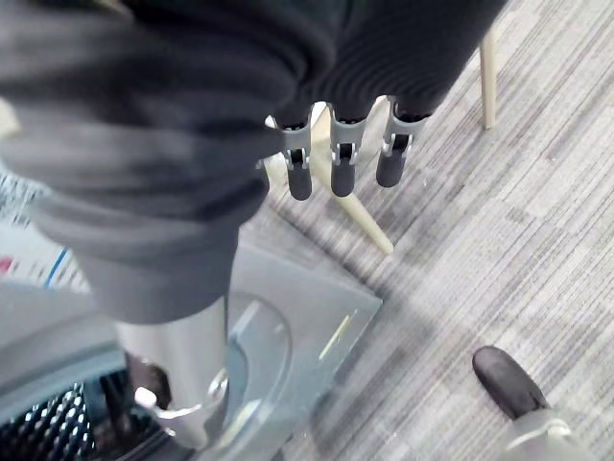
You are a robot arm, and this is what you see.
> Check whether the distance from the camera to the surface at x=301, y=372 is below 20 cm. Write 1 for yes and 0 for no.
0
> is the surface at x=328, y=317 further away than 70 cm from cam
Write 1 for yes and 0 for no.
0
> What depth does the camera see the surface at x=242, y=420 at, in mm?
Looks like 447 mm.
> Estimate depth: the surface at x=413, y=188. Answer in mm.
Close to 687 mm.
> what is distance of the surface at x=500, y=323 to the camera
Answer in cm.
Estimated at 53.7 cm.
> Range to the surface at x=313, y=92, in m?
I'd say 0.083 m.
